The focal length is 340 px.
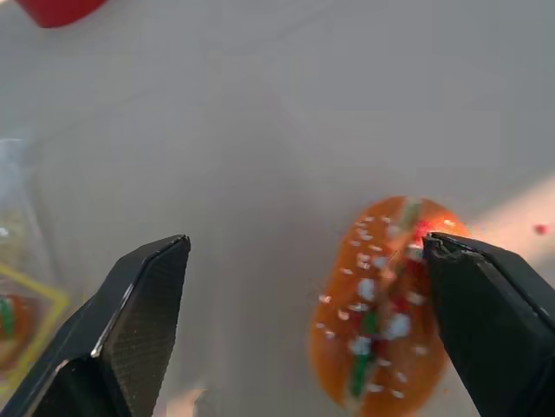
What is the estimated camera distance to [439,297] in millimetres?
87

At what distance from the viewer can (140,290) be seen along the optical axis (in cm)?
6.7

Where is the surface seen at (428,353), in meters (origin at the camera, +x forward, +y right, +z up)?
(0.091, 0.042, -0.039)

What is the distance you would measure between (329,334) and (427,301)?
1.41 inches

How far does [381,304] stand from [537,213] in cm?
9.8

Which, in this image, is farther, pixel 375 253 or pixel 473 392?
pixel 375 253

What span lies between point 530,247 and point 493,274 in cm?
9.7

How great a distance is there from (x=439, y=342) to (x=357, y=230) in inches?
1.75

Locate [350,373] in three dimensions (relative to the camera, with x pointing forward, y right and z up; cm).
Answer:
(9.9, 2.3, -4.8)

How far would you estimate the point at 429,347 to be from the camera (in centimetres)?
9.1

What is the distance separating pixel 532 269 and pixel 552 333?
1.5cm

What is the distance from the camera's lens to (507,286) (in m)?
0.07

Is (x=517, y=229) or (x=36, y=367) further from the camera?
(x=517, y=229)

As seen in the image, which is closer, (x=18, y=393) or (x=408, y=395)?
(x=18, y=393)

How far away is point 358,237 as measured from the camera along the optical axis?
0.12 m

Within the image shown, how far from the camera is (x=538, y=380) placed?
5.7cm

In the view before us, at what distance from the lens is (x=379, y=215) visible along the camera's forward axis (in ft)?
0.42

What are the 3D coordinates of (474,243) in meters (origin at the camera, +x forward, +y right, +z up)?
(0.080, 0.048, -0.008)

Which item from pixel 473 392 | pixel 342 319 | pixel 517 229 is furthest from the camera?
pixel 517 229

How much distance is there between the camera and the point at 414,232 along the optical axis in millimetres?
114

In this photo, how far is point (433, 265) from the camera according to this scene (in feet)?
0.30

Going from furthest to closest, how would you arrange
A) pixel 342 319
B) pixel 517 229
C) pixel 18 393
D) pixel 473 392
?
pixel 517 229
pixel 342 319
pixel 473 392
pixel 18 393
